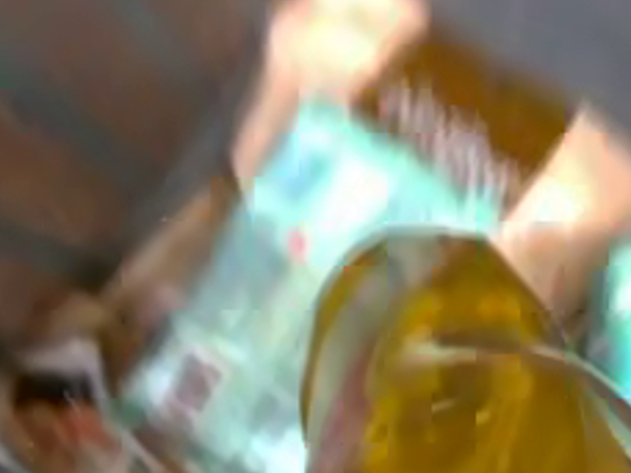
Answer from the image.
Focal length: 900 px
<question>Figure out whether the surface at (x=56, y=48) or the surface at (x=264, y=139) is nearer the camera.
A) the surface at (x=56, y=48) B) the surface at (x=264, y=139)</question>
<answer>A) the surface at (x=56, y=48)</answer>
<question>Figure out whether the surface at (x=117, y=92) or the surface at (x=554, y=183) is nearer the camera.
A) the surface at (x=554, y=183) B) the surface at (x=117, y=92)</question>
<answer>B) the surface at (x=117, y=92)</answer>
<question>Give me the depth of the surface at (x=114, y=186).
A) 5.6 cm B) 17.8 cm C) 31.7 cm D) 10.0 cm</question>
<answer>C) 31.7 cm</answer>
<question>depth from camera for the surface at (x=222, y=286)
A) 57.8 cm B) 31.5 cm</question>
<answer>B) 31.5 cm</answer>
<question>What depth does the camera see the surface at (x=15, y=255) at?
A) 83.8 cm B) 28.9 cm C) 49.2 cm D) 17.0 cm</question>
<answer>B) 28.9 cm</answer>
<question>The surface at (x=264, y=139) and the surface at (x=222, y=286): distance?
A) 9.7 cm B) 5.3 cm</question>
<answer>B) 5.3 cm</answer>
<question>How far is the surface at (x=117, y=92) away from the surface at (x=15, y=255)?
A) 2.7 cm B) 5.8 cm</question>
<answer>B) 5.8 cm</answer>
